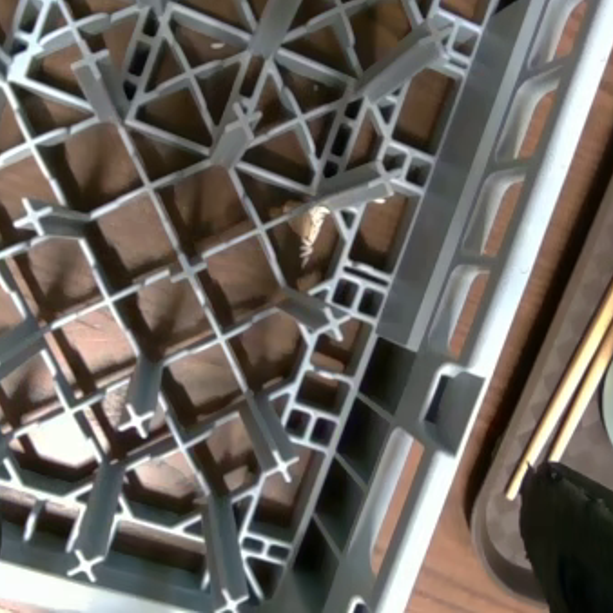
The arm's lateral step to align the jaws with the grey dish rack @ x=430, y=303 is 7.5cm to the right.
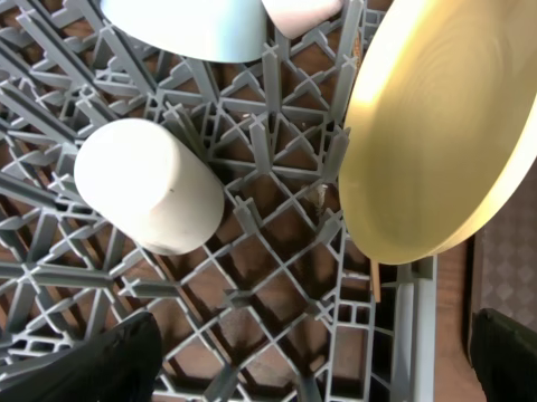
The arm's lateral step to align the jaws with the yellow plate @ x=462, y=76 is 8.4cm to the right.
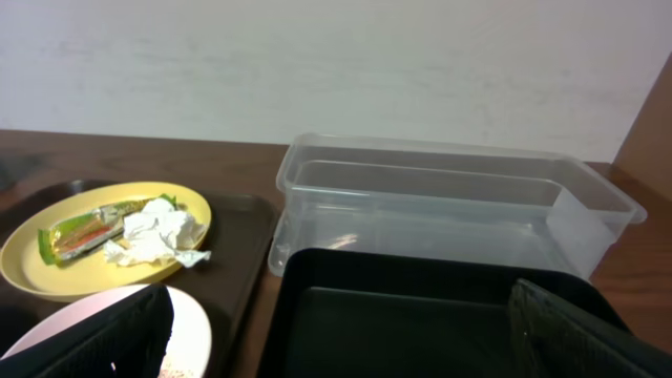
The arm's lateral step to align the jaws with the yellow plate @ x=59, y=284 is 24.6cm to the left.
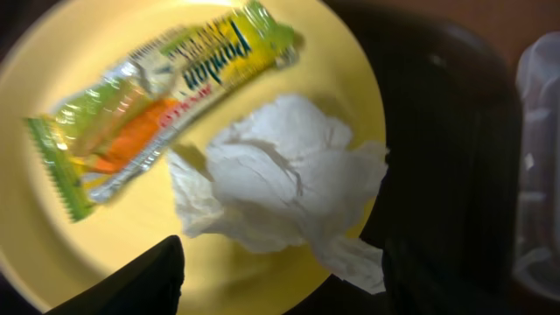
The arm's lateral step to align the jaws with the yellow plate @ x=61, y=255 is 9.9cm to the left.
